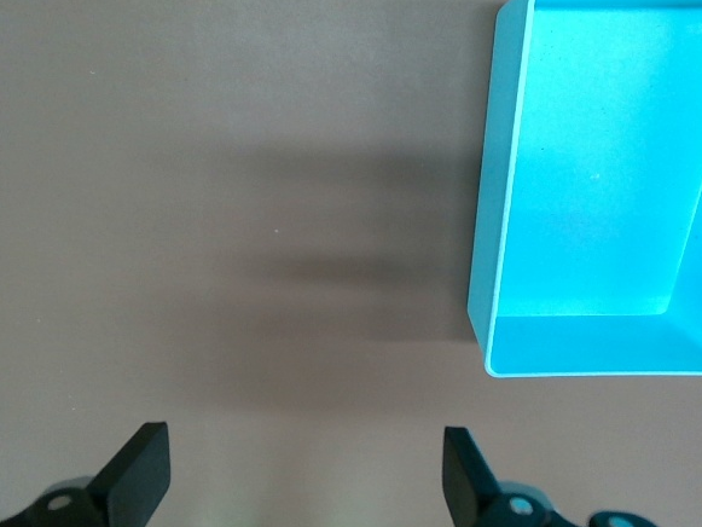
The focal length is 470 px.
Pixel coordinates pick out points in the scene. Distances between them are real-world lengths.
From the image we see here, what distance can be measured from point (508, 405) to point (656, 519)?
0.930 feet

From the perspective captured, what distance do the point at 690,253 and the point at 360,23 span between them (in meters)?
0.398

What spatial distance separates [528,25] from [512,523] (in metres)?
0.328

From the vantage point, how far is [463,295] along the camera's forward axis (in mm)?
497

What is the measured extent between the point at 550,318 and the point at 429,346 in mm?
132

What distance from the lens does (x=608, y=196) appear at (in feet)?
1.523

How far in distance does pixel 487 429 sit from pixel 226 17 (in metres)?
0.517

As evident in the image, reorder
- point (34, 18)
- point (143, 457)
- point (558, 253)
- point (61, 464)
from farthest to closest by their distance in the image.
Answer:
point (61, 464) → point (558, 253) → point (34, 18) → point (143, 457)

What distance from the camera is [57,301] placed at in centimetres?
48.5

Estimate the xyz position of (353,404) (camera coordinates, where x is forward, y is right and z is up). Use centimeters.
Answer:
(54.0, 0.3, -16.3)

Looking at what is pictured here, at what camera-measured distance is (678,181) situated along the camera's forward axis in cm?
46.2

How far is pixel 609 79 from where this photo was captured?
42.7cm

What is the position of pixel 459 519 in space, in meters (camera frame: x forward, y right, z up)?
(0.125, 0.029, -0.069)

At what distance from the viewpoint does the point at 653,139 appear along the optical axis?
447 millimetres

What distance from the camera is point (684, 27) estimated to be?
0.413 m

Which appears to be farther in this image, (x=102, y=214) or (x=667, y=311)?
(x=667, y=311)

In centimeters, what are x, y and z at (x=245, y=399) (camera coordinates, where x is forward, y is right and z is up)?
(53.3, -12.1, -15.6)

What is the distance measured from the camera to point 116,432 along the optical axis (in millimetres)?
544

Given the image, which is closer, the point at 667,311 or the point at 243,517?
the point at 667,311

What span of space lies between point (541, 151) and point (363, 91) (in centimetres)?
17.9

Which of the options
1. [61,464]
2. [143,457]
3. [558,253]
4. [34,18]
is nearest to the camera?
[143,457]

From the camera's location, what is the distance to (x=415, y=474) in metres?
0.578
